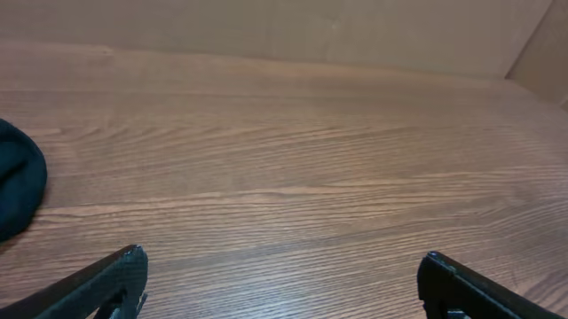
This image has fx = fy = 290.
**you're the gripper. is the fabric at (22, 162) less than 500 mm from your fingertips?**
Yep

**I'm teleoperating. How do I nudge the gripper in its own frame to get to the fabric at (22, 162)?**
Left by 224 mm / down by 37 mm / forward by 147 mm

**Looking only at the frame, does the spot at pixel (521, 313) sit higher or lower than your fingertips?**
Lower

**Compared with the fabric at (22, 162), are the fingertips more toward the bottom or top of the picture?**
Bottom

